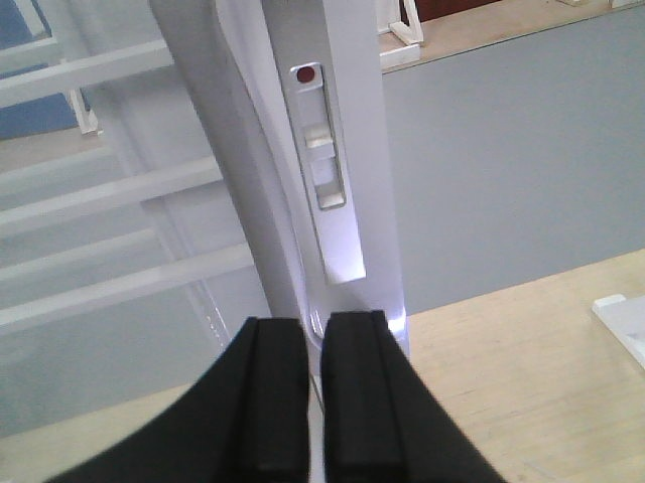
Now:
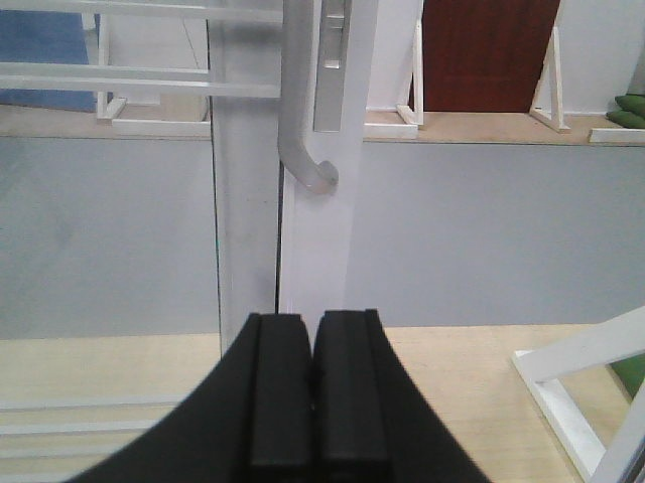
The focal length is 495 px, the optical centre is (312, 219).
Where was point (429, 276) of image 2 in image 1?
[476, 228]
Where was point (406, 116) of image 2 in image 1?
[403, 35]
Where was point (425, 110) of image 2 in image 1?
[421, 20]
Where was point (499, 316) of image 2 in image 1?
[565, 258]
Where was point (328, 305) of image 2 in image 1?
hidden
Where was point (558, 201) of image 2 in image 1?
[596, 94]
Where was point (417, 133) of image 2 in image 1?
[420, 52]
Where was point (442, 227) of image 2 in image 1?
[476, 163]
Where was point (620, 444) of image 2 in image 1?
out of view
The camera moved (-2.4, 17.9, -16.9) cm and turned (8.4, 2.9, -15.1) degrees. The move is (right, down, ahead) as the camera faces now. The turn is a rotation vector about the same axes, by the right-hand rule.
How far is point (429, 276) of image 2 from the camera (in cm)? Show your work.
Match in image 1: (476, 228)
Lens distortion: small
Corrected for the turn = (476, 228) rotated by (-8.4, -2.9, 15.1) degrees = (434, 339)
Disparity in y = 339 − 276 = 63 px
Pixels from centre = 339 − 219 = 120 px
Depth = (focal length × move down − pixels from centre × move ahead) / disparity = (495 × 17.9 − 120 × (-16.9)) / 63 = (8860.5 − (-2028)) / 63 = 10888.5 / 63 = 172.8 cm
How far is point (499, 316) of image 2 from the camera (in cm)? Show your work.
Match in image 1: (565, 258)
Lens distortion: small
Corrected for the turn = (565, 258) rotated by (-8.4, -2.9, 15.1) degrees = (513, 392)
Disparity in y = 392 − 316 = 76 px
Pixels from centre = 392 − 219 = 173 px
Depth = (focal length × move down − pixels from centre × move ahead) / disparity = (495 × 17.9 − 173 × (-16.9)) / 76 = (8860.5 − (-2923.7)) / 76 = 11784.2 / 76 = 155.1 cm
